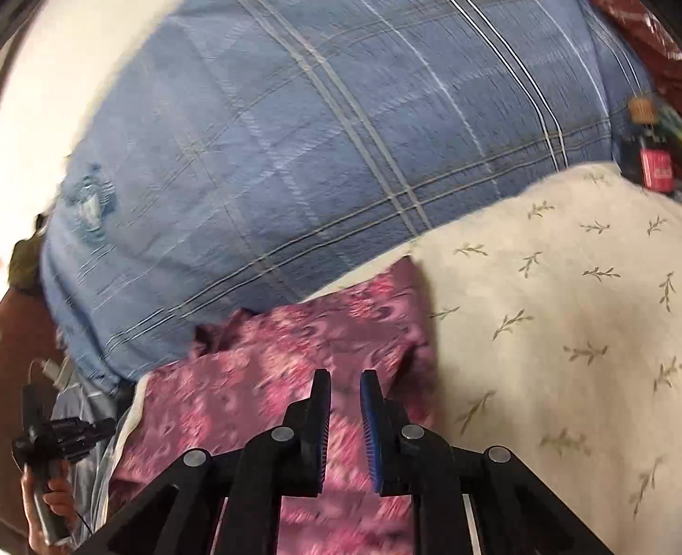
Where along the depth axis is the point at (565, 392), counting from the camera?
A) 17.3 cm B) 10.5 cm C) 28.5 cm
B
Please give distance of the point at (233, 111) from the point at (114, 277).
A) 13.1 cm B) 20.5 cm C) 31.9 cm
C
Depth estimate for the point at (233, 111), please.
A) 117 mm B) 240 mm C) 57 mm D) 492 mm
B
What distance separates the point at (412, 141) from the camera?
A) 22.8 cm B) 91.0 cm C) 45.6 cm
A
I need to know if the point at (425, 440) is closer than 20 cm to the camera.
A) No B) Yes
B
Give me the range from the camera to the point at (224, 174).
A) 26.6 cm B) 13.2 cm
A
